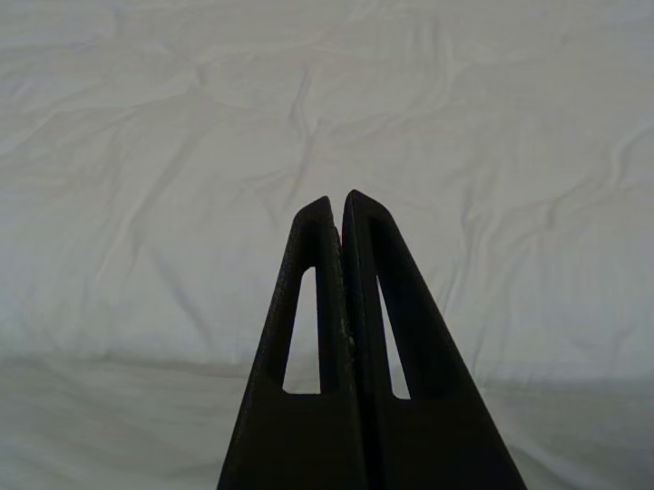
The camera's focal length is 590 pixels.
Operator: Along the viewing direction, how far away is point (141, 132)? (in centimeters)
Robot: Estimated at 59.3 cm.
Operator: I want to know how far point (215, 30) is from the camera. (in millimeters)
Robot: It's about 784 mm away.
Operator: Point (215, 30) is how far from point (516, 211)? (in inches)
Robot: approx 19.3 in
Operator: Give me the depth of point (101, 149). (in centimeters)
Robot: Roughly 56.7 cm from the viewpoint.
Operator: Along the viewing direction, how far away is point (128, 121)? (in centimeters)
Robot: Estimated at 60.8 cm.
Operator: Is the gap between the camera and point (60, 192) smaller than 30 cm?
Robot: no
